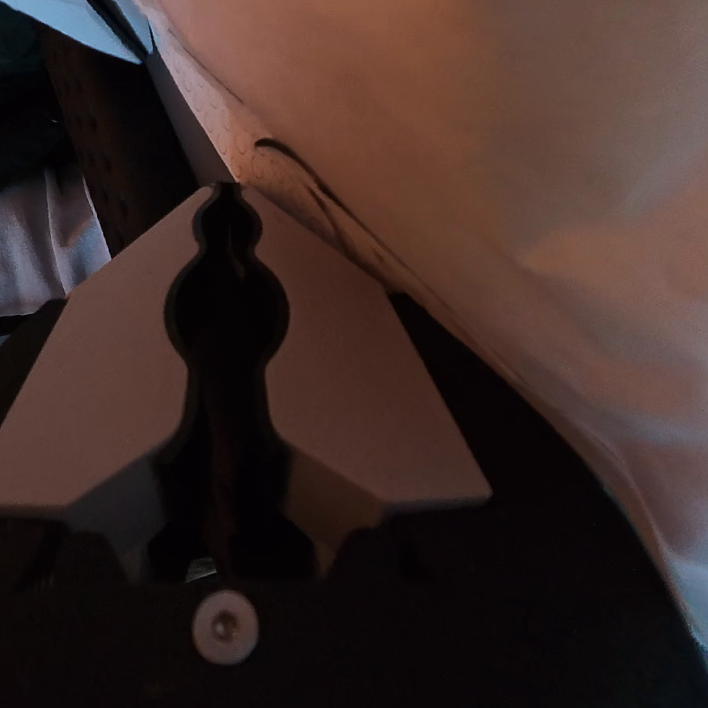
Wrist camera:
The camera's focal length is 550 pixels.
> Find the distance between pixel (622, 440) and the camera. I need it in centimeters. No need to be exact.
Its depth is about 8 centimeters.
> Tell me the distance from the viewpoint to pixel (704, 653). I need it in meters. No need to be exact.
Its depth is about 0.08 meters.
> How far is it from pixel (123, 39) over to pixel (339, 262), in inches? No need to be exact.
Best guess: 5 inches.
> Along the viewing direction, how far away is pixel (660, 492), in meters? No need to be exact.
I'd say 0.08 meters.
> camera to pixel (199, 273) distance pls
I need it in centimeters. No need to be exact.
10 centimeters, roughly.
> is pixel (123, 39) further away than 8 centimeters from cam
yes
